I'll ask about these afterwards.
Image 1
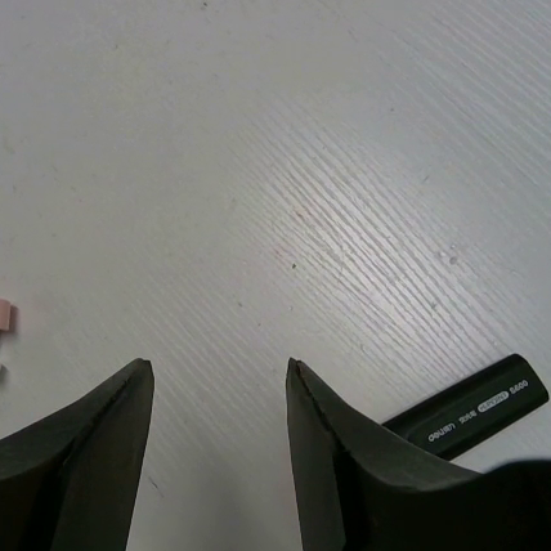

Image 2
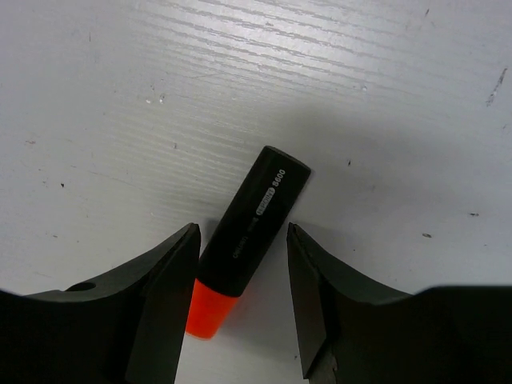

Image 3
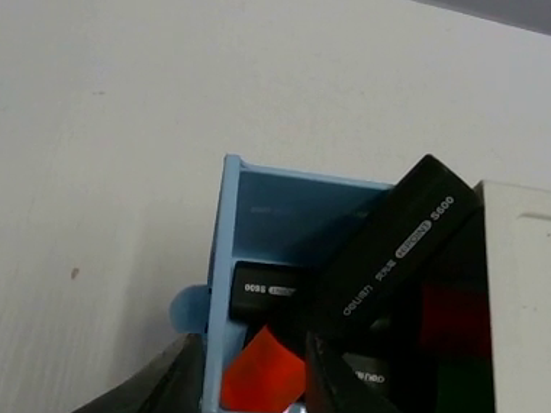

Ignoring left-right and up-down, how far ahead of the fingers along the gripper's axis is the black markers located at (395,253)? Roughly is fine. 32 mm
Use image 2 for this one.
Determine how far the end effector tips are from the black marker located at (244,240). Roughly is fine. 4 mm
